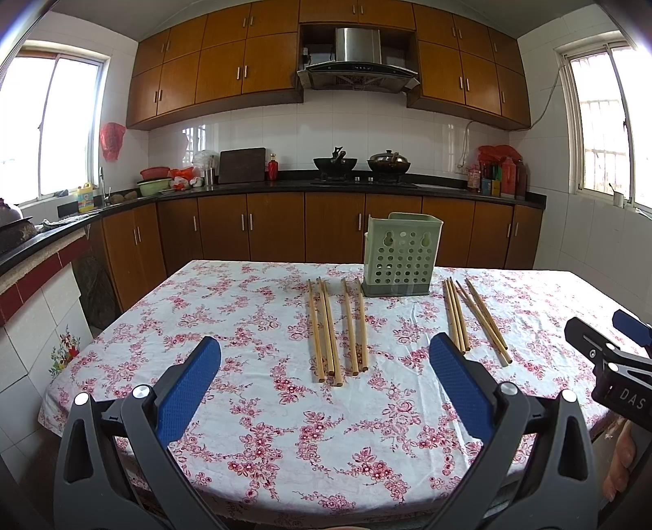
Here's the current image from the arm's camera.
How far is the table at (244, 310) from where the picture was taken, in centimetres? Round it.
From where the picture was taken, the table at (244, 310) is about 38 cm away.
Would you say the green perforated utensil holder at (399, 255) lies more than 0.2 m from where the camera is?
yes
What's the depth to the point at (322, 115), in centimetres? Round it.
Looking through the camera, the point at (322, 115) is about 178 cm away.
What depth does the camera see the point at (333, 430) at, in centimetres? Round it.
The camera is separated from the point at (333, 430) by 19 cm.
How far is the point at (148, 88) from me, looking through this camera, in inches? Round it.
The point at (148, 88) has a depth from the camera of 52 in.
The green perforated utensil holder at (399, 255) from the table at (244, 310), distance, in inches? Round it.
A string stretched from the green perforated utensil holder at (399, 255) to the table at (244, 310) would measure 11 in.
